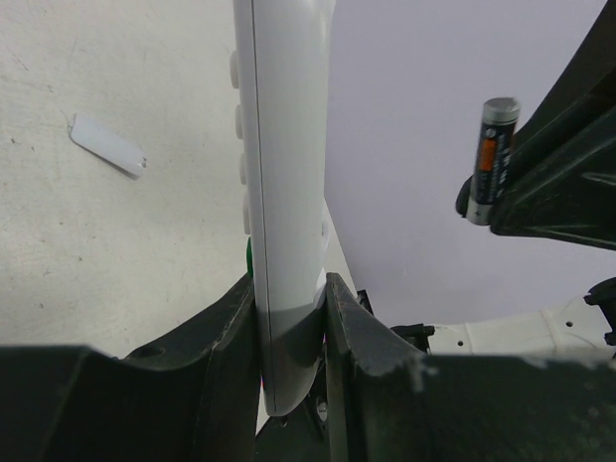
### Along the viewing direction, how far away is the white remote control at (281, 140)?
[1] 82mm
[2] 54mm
1

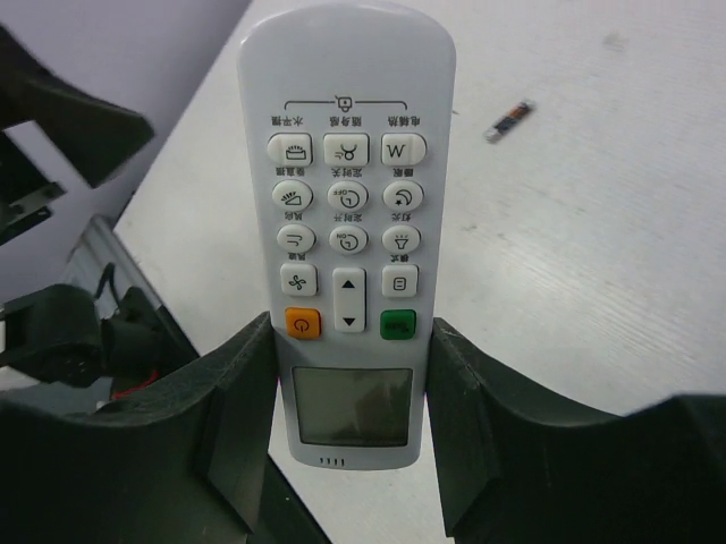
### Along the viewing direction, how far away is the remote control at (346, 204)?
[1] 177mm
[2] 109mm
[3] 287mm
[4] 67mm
2

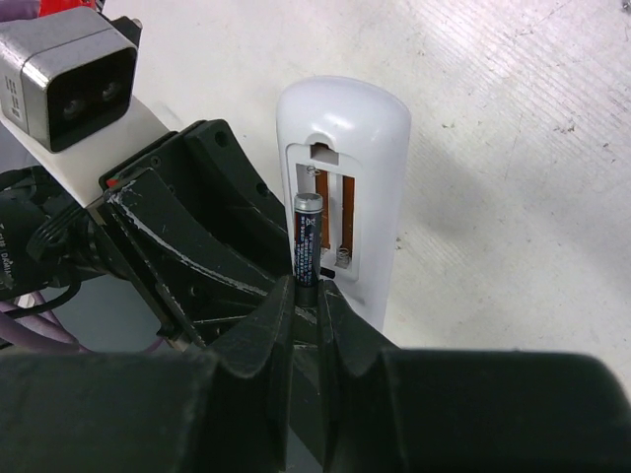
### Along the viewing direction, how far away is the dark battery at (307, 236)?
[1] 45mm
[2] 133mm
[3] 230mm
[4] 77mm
2

